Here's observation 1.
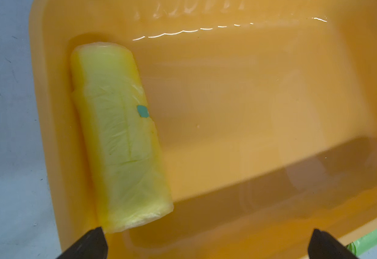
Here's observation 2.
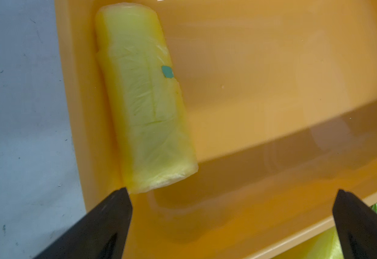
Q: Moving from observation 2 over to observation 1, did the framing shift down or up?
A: Up
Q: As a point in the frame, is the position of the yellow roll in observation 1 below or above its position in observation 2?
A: Below
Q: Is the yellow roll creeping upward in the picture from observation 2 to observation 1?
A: No
